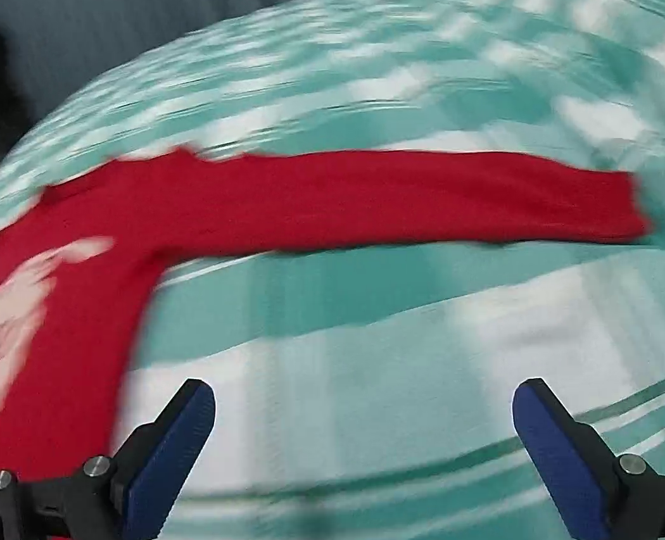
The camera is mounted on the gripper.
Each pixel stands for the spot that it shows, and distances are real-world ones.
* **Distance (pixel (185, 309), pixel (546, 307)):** 19.7 centimeters
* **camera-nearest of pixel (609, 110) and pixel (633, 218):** pixel (633, 218)
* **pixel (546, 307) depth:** 16.5 centimeters
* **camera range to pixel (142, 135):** 48.5 centimeters
